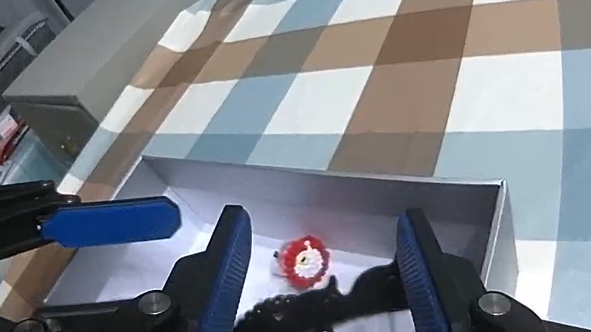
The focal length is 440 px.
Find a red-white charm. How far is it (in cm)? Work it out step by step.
Location: (305, 258)
Endpoints: (280, 275), (327, 249)
Span in the image = sqrt((327 - 280)^2 + (275 - 249)^2) = 54 px
Physical span: about 2.4 cm
Distance = focal length * physical span / span in the image = 440 * 2.4 / 54 = 19.6 cm
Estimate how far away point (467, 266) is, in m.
0.090
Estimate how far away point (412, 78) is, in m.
0.274
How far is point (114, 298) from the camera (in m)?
0.191
